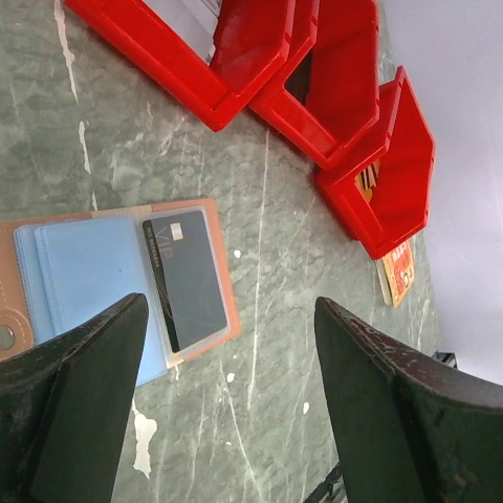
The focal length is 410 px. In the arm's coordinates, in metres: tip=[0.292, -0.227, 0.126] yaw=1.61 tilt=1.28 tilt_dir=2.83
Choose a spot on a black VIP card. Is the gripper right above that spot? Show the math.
Black VIP card: pixel (177, 238)
Going straight down, the gripper lands at: (81, 322)
Gap right in the picture ≈ 0.054 m
Gap up in the picture ≈ 0.058 m
Picture right, in the arm's axes = (cos(yaw), sin(yaw)) = (cos(1.61), sin(1.61)) = (-0.039, 0.999)
Picture up, in the arm's axes = (-sin(yaw), cos(yaw)) = (-0.999, -0.039)
Move = gap right × picture right + gap up × picture up = 0.054 × (-0.039, 0.999) + 0.058 × (-0.999, -0.039) = (-0.060, 0.052) m
New position = tip + move = (0.292, -0.227) + (-0.060, 0.052) = (0.232, -0.175) m
Length of the move = √((-0.060)² + 0.052²) = 0.079 m
Lined up (within 0.02 m)? 0.079 ≥ 0.02, so no
